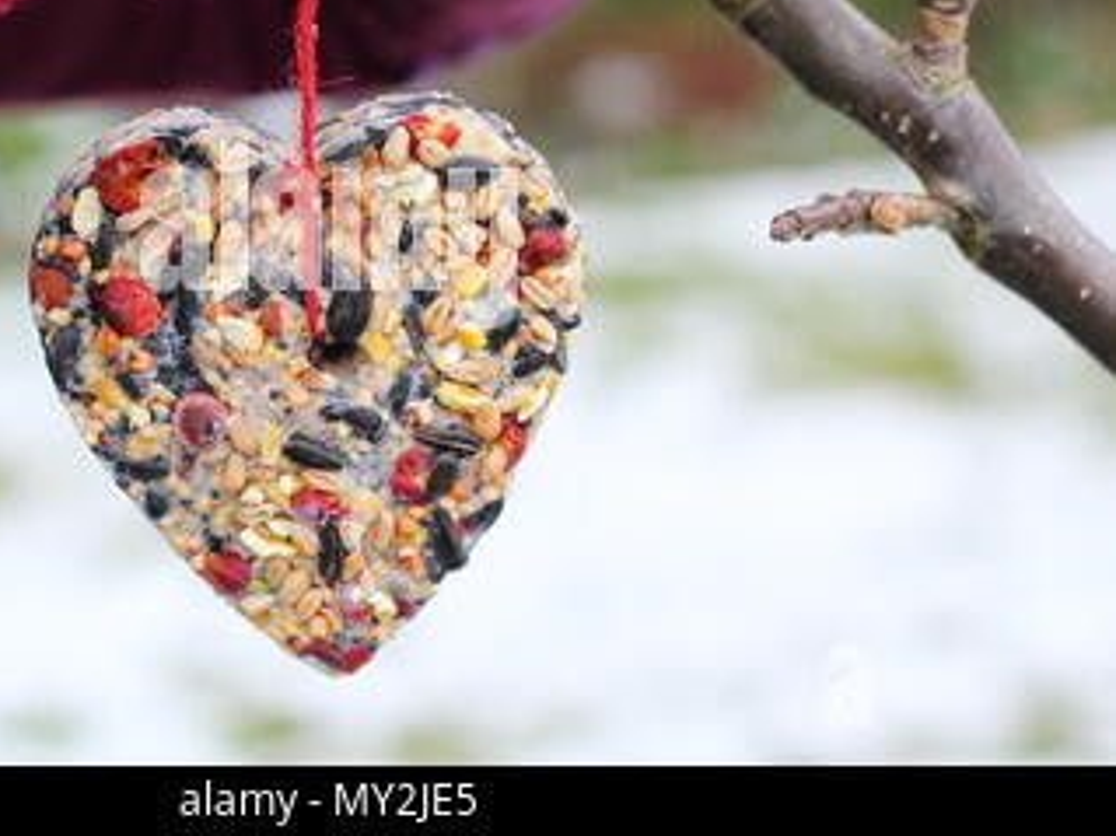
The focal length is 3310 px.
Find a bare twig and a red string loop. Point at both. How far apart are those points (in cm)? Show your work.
Bare twig: at (862, 215), depth ≈ 58.4 cm
Red string loop: at (309, 152), depth ≈ 59.6 cm
Gap in the image plane ≈ 9.8 cm
Depth gap = 59.6 - 58.4 = 1.2 cm
Straight-line distance = √(gap in the image plane² + depth gap²) = √(9.8² + 1.2²) = 9.9 cm
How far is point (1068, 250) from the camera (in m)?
0.614
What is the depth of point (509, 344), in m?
0.613
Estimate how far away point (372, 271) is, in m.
0.604
